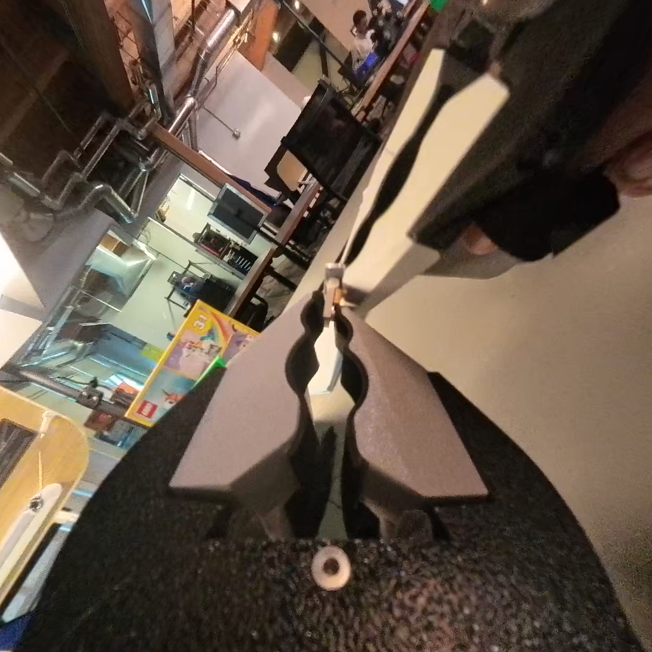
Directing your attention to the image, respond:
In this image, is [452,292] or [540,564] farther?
[452,292]

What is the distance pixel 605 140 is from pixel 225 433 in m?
0.119

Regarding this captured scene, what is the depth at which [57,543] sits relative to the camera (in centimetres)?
319.2

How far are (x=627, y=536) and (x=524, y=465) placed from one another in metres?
0.062

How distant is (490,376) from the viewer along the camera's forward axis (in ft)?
0.536

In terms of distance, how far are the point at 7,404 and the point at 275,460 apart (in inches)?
17.78

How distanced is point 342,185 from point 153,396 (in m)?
1.987

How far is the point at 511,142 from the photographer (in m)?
0.073

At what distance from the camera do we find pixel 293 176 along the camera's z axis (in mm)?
2656

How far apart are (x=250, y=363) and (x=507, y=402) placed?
0.393 ft

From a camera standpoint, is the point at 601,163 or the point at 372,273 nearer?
the point at 601,163

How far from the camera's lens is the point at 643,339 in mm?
118

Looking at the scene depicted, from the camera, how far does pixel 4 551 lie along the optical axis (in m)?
0.308

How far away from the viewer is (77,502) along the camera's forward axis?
3.881 m

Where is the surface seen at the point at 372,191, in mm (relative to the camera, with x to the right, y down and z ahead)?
(19, -55, 138)

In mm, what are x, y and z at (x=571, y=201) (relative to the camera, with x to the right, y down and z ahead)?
(68, -34, 91)

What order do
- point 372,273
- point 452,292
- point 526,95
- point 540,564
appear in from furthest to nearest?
point 452,292, point 372,273, point 526,95, point 540,564

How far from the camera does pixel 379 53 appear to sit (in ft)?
9.873

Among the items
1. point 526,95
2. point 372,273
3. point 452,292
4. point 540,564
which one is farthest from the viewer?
point 452,292

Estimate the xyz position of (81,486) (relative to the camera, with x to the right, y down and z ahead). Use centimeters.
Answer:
(-315.5, 208.3, 414.9)

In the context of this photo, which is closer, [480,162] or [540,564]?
[540,564]

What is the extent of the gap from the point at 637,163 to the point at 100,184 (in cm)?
530.0

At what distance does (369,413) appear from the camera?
0.080 m
